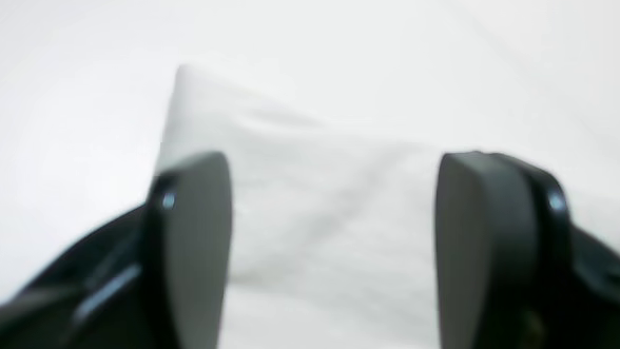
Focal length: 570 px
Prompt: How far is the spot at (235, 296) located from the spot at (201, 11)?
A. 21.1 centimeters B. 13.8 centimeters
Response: B.

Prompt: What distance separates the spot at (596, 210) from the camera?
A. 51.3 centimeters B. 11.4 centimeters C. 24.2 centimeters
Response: C.

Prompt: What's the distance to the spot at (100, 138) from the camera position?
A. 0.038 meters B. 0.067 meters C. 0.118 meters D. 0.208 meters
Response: D.

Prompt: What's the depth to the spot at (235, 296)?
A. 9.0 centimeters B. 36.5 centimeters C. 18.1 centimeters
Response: C.

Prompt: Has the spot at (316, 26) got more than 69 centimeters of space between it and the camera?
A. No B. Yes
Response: A.

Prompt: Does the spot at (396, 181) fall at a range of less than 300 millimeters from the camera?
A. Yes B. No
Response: A.

